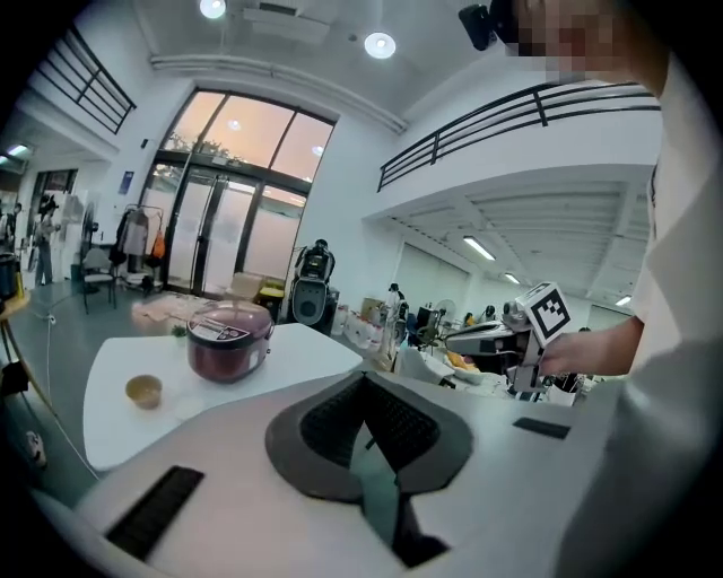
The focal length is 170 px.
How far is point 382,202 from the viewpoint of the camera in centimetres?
284.4

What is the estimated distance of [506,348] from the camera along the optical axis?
0.675 ft

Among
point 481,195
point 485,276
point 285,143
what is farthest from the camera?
point 485,276

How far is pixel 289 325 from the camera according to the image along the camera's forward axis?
112.8 centimetres

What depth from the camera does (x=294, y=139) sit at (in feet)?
8.579

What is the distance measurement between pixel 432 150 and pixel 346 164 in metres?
1.696

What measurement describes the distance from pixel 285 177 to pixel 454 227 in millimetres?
3381

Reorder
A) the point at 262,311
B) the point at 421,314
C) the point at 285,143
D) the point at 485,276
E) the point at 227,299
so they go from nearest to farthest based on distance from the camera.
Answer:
the point at 262,311 → the point at 227,299 → the point at 285,143 → the point at 421,314 → the point at 485,276

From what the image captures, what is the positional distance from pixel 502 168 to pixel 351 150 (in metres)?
2.917

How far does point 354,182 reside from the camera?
3.096m

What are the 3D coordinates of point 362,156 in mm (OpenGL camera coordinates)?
(-29, 2751, -3030)

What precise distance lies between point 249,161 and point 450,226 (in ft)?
13.204

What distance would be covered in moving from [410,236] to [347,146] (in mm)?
2467

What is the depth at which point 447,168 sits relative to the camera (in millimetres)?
1695

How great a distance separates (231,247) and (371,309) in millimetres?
3067

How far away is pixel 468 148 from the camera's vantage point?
4.855 ft

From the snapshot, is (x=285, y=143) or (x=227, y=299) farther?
(x=285, y=143)

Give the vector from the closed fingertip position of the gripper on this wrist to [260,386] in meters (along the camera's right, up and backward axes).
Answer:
(-0.374, -0.295, -0.399)

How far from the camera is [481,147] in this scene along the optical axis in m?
1.312

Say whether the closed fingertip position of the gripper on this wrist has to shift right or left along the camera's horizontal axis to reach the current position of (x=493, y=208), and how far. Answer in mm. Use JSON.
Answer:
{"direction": "right", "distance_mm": 1805}

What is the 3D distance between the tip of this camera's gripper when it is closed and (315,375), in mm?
698

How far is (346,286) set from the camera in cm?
347.9

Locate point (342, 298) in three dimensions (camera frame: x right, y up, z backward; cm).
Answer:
(-42.2, -19.8, -348.6)

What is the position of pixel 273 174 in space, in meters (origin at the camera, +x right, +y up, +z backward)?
(-1.644, 2.112, -2.599)

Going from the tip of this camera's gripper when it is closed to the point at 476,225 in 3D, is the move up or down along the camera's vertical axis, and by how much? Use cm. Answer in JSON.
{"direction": "up", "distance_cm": 100.9}

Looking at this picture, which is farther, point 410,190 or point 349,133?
point 349,133

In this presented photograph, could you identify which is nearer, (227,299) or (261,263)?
(227,299)
